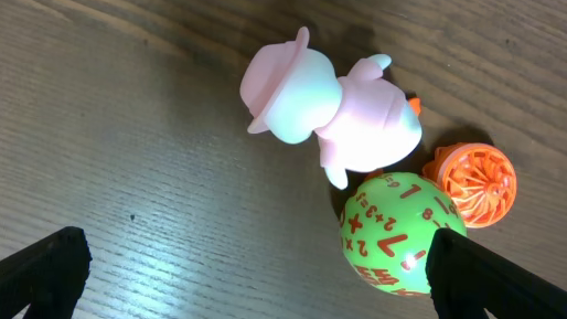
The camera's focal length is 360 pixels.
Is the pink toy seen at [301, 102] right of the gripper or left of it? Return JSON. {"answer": "right"}
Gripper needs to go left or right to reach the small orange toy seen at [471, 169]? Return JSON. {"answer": "right"}
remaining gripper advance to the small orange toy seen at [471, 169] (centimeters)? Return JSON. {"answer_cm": 11.1}
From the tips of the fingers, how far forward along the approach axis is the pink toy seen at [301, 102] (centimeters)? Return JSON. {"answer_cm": 9.6}
